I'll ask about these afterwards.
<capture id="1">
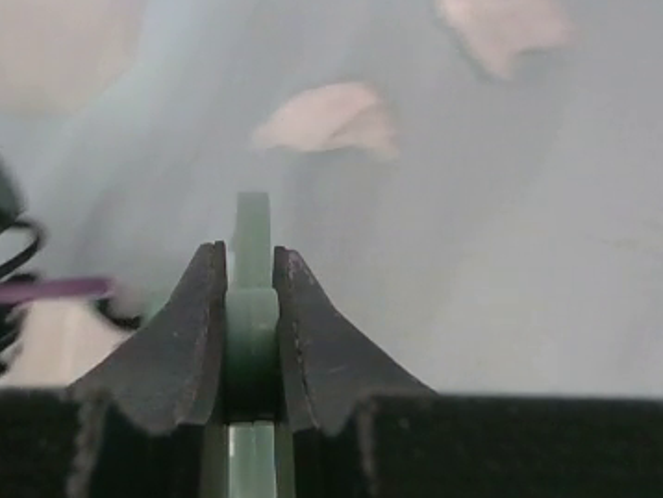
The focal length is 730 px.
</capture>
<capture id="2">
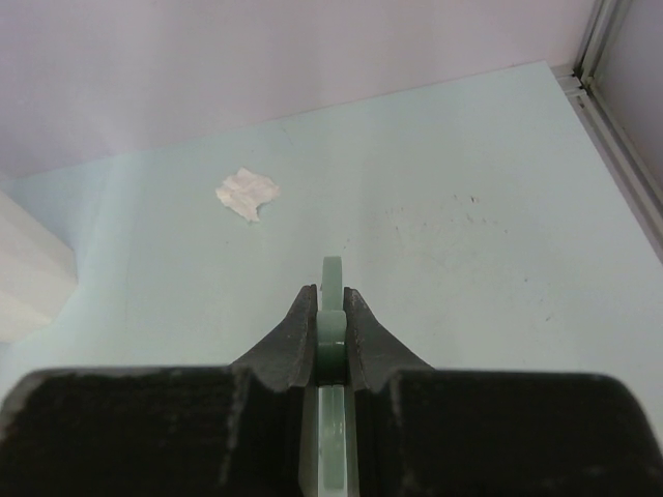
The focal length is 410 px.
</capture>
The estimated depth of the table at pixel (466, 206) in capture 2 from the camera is 521 millimeters.
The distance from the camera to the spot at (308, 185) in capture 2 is 592 millimeters.
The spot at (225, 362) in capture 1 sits 104 millimeters from the camera.
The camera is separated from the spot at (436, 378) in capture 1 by 433 millimeters.
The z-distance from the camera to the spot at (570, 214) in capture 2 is 486 millimeters.
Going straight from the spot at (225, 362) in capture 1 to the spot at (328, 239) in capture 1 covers 374 millimeters.
